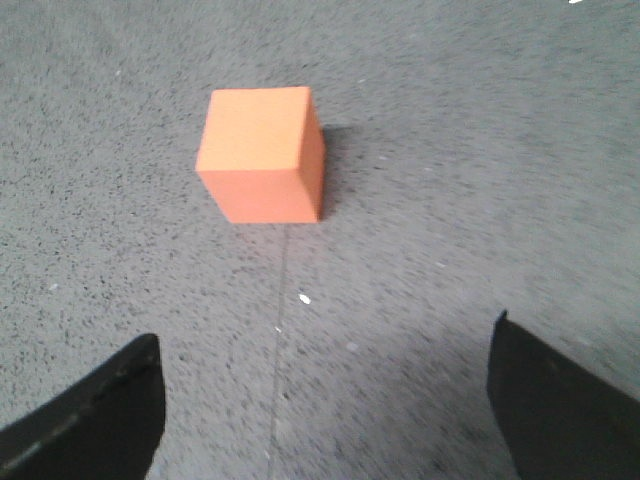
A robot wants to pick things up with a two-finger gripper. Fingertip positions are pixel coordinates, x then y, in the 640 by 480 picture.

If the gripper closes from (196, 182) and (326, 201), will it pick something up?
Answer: Yes

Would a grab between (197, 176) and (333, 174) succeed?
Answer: Yes

